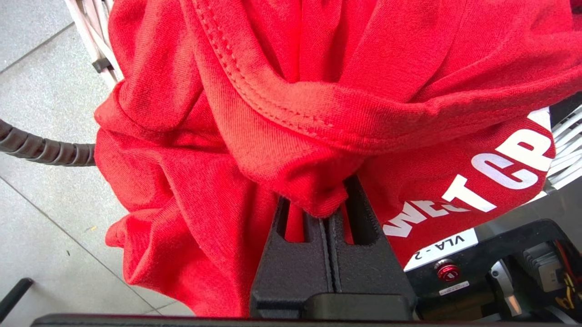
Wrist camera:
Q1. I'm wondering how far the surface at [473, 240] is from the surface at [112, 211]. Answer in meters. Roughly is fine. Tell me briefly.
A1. Straight line: 0.69 metres.

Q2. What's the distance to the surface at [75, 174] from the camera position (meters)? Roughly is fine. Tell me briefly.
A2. Roughly 0.61 metres.

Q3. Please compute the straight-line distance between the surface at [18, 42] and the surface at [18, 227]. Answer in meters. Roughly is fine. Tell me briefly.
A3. Around 0.42 metres.

